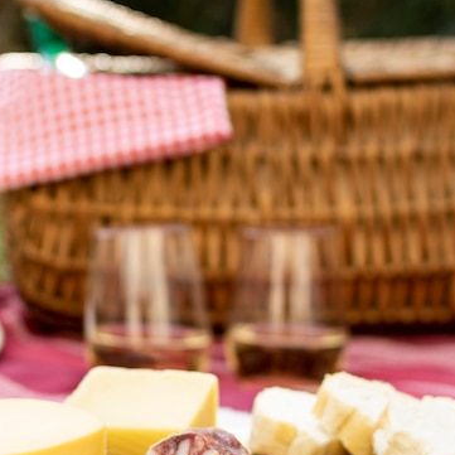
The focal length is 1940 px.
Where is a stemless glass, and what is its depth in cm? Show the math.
Location: (287, 304)
Opposite edges: (277, 377), (298, 226)
Apparent size = √((298 − 277)² + (377 − 226)²) = 152 px
Real size ≈ 10.4 cm
Distance = focal length × real size / apparent size = 1940 × 10.4 / 152 = 132.7 cm
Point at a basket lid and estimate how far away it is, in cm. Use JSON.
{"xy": [151, 33], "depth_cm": 146.6}
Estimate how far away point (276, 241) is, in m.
1.306
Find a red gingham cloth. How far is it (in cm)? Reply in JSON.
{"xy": [81, 124], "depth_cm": 150.3}
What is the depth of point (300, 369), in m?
1.339
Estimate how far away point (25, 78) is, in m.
1.564
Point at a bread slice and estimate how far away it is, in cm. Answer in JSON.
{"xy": [441, 440], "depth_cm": 106.7}
